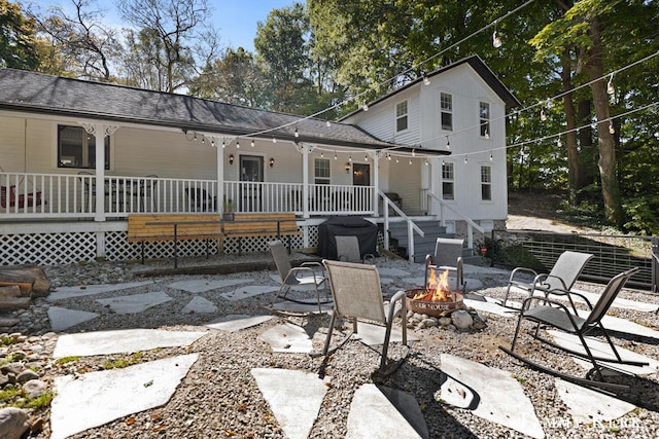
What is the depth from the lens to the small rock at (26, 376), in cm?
248.0
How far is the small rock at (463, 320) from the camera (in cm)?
400.4
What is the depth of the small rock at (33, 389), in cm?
232.6
